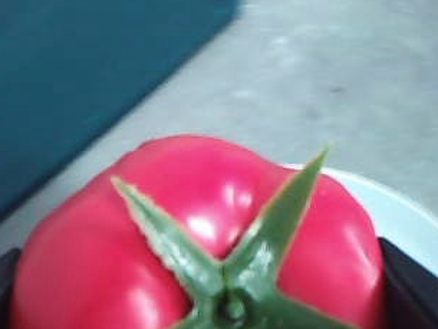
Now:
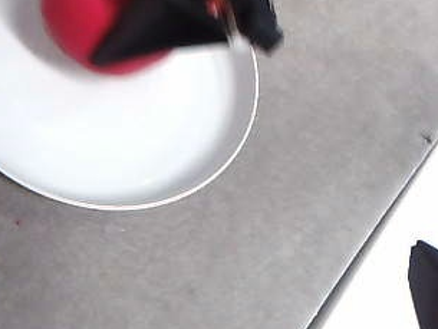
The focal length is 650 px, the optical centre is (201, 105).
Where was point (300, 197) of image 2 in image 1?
out of view
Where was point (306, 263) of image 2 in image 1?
out of view
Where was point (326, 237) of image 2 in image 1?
out of view
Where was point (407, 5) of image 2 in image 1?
out of view
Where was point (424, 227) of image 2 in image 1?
out of view
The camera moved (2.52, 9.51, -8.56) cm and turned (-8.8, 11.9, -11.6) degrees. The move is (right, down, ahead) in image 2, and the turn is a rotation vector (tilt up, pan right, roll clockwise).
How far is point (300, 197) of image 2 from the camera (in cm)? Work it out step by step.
Same point in image 1: out of view, so can't triangulate
Depth by eye ≈ 39.3 cm
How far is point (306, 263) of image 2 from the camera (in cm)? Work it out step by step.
Same point in image 1: out of view, so can't triangulate
Depth by eye ≈ 37.5 cm
